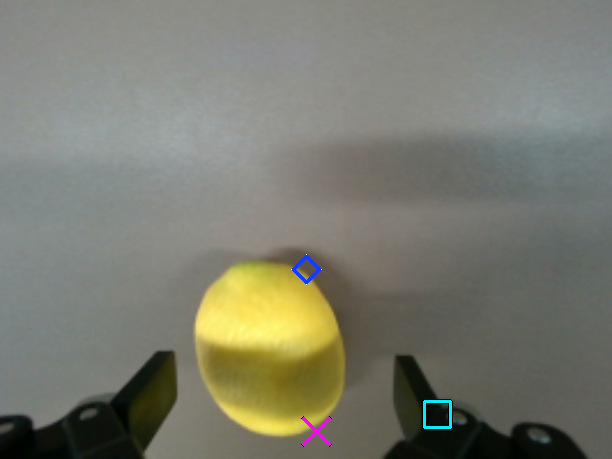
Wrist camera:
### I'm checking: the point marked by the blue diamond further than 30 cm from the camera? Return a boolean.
false

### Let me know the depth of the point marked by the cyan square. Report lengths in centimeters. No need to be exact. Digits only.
11

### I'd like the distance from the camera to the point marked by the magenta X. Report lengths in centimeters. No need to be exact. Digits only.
22

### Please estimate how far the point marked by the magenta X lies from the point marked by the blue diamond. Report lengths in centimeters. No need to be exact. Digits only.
10

